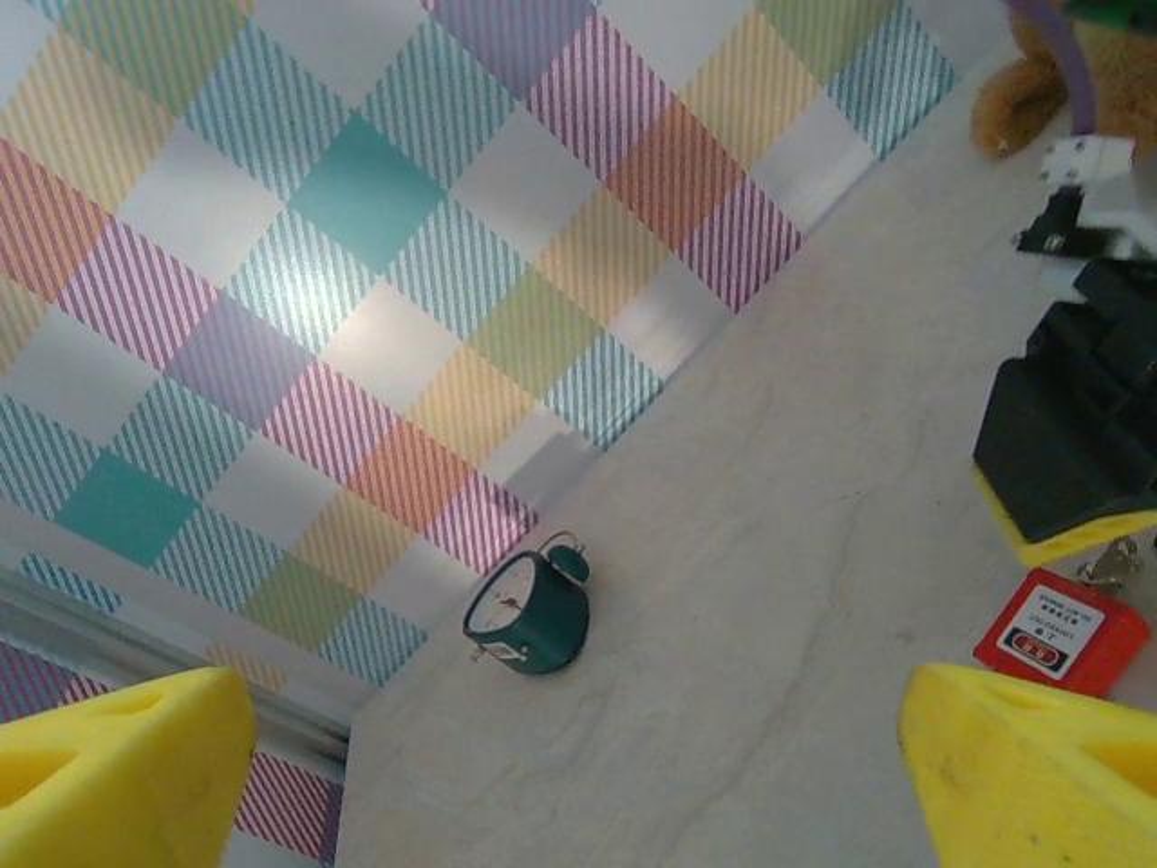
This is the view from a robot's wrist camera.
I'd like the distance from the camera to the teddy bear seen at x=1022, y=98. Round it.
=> That's 0.46 metres.
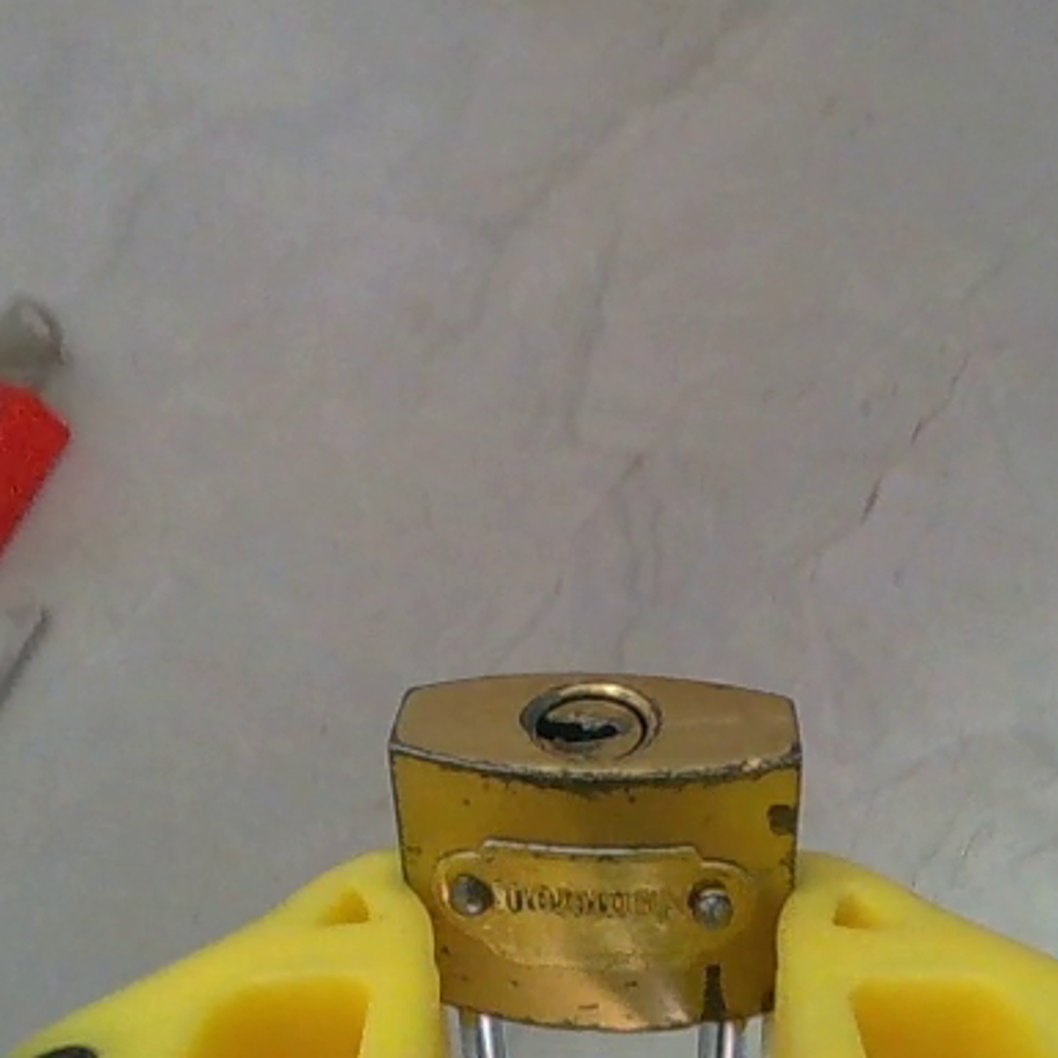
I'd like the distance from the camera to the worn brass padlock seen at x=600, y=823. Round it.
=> That's 0.08 metres.
